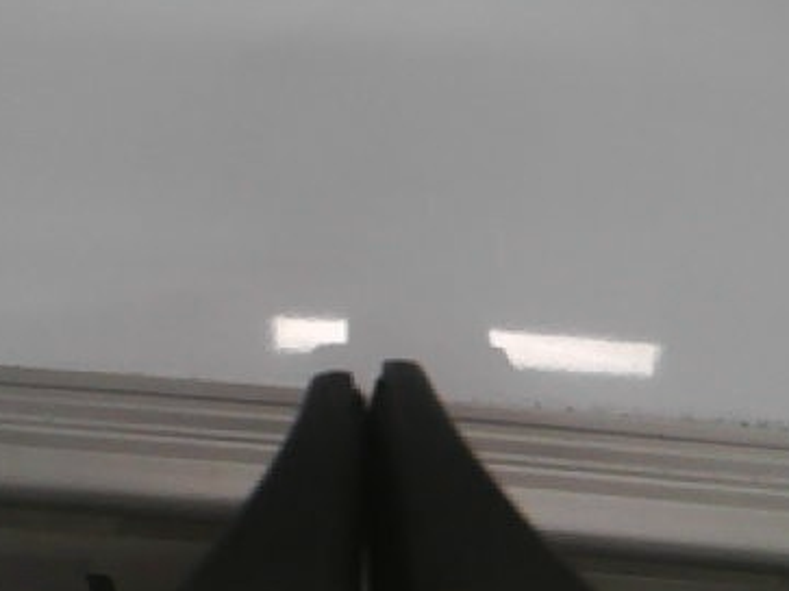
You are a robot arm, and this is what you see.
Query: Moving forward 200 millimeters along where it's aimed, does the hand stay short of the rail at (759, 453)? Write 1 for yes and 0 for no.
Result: 0
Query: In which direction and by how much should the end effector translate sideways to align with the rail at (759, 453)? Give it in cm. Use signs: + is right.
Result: 8.4
